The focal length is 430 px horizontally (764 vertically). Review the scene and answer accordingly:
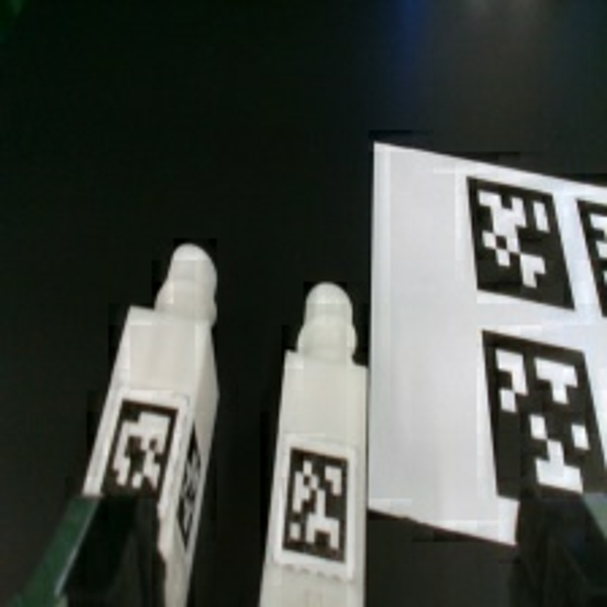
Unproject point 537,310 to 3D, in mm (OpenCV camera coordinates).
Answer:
(113, 3, 211)

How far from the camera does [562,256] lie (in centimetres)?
22.5

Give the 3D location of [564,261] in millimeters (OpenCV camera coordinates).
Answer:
(134, -11, 224)

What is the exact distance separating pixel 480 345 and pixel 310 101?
0.131m

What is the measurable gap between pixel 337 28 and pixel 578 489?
21.3cm

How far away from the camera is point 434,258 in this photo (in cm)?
22.1

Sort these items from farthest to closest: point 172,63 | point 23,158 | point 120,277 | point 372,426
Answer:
point 172,63 → point 23,158 → point 120,277 → point 372,426

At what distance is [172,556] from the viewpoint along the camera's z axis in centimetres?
13.6

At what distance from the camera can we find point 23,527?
16.2 cm

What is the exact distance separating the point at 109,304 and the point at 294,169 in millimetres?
104

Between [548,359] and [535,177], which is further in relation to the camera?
[535,177]

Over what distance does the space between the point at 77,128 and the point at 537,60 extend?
0.295 meters

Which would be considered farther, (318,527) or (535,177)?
(535,177)

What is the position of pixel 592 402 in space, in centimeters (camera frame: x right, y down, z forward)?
(12.8, 2.6, 19.3)

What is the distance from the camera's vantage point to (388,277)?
0.215 meters

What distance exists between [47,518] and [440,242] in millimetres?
191

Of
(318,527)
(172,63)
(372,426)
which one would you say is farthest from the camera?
(172,63)

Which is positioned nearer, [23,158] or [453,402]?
[453,402]

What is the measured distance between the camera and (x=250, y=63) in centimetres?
27.8

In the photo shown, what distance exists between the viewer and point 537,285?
8.55 inches

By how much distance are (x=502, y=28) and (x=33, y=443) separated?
316 millimetres

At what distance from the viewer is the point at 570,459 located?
0.182 meters

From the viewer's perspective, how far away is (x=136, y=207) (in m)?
0.225
